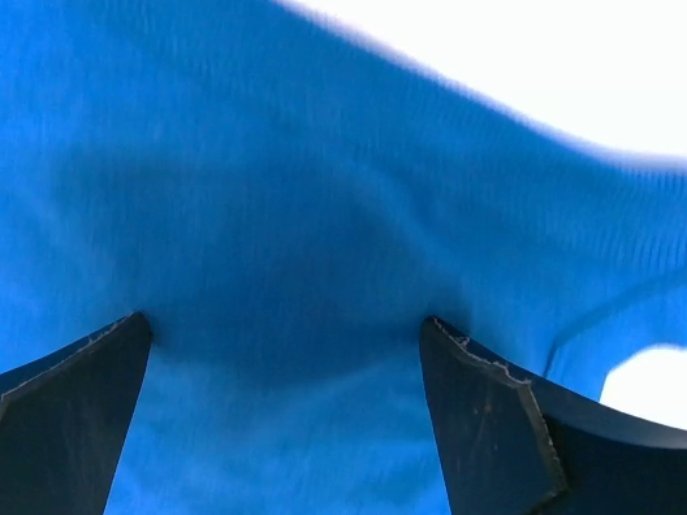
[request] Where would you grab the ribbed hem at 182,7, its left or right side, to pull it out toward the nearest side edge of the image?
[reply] left
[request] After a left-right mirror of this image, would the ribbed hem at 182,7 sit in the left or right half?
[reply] right
